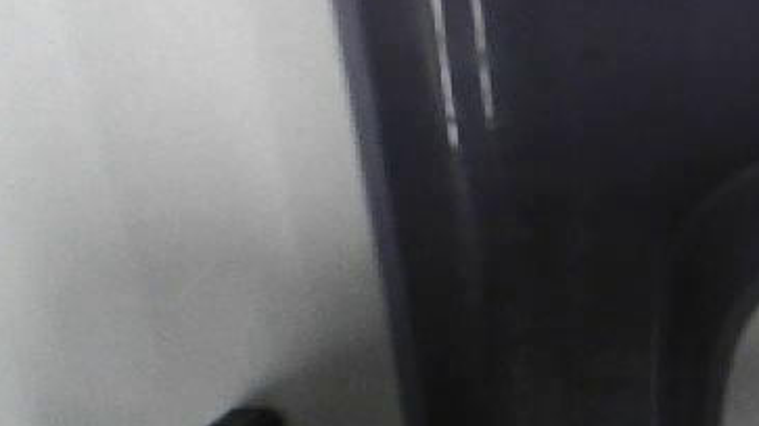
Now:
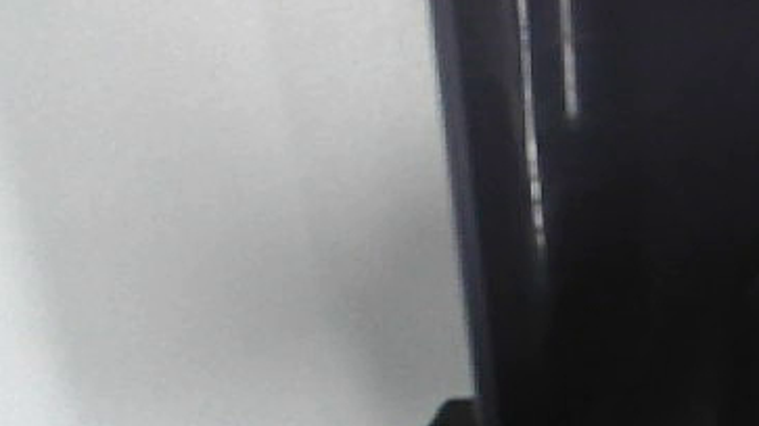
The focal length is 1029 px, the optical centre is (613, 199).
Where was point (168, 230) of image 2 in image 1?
out of view
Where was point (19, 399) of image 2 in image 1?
out of view
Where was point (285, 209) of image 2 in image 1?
[96, 170]
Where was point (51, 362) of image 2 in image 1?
out of view
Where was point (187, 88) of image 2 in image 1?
out of view
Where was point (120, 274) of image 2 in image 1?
out of view
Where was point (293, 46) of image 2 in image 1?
out of view
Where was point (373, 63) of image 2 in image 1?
out of view
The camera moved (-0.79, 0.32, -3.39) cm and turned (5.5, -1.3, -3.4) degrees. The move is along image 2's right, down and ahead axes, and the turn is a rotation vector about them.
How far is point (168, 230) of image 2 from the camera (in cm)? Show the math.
In image 1: out of view, so can't triangulate
Depth ≈ 15.6 cm
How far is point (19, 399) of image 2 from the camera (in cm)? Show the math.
In image 1: out of view, so can't triangulate
Depth ≈ 16.2 cm
